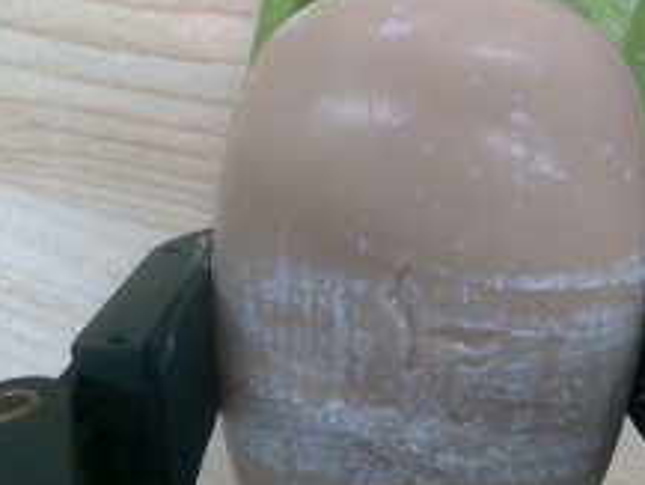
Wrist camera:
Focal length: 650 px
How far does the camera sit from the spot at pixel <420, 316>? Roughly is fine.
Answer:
Estimated at 3 inches.
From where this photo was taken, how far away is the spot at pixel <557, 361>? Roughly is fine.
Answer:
3 inches.
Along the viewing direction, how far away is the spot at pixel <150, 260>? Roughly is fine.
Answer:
About 3 inches from the camera.
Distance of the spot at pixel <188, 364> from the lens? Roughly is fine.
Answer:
The depth is 3 inches.
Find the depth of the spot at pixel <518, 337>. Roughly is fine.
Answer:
I'd estimate 3 inches.
